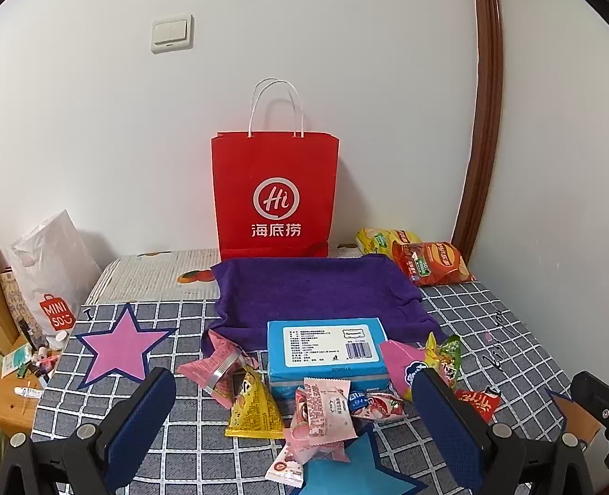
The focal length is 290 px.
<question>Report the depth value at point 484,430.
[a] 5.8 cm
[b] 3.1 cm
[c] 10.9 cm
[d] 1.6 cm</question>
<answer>[a]</answer>
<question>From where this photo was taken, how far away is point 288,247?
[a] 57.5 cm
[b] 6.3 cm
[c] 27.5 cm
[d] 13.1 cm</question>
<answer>[a]</answer>
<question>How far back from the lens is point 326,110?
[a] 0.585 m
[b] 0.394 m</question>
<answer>[a]</answer>
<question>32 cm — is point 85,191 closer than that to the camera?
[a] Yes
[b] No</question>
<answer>[b]</answer>
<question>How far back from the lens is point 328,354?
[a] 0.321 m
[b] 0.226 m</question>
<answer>[a]</answer>
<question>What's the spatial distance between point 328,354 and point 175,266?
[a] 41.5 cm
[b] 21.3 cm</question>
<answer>[a]</answer>
